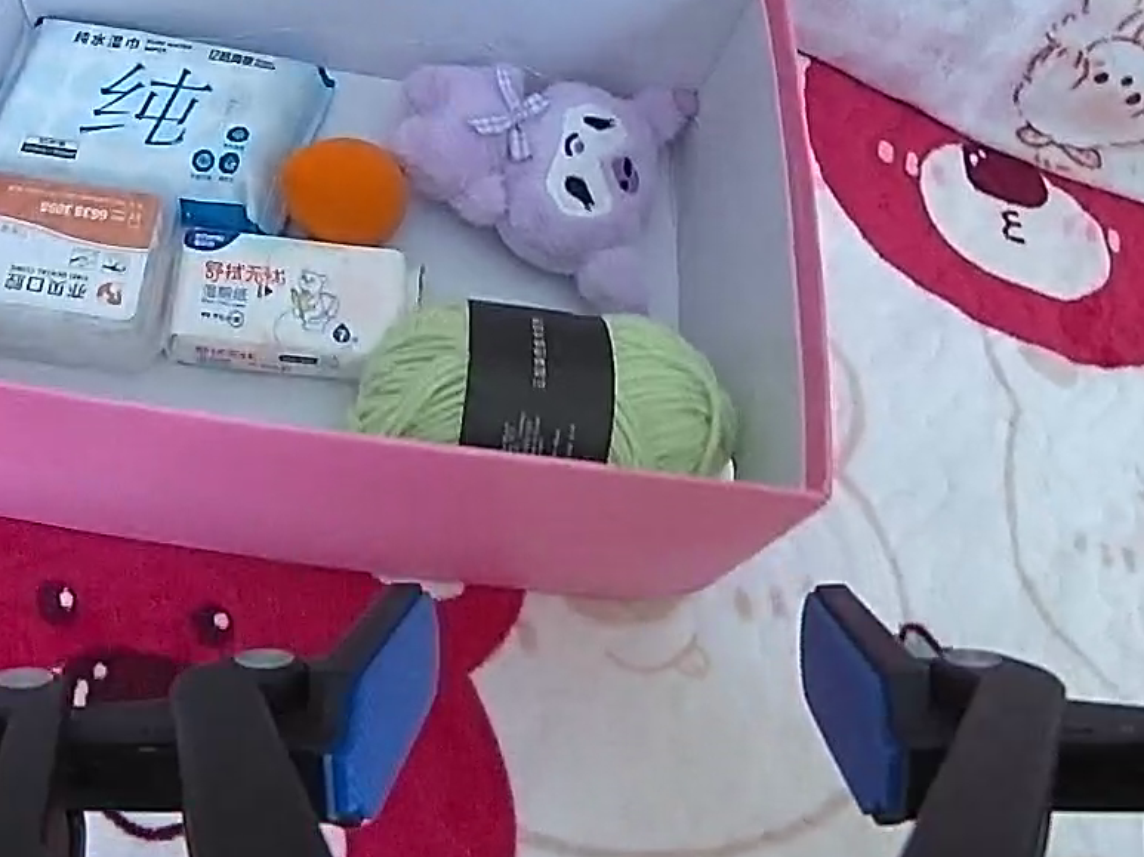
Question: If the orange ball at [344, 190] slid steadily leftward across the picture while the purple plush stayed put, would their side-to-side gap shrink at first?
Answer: no

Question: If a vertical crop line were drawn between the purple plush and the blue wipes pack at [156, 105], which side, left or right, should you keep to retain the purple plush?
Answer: right

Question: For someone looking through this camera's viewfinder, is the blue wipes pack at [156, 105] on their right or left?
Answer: left

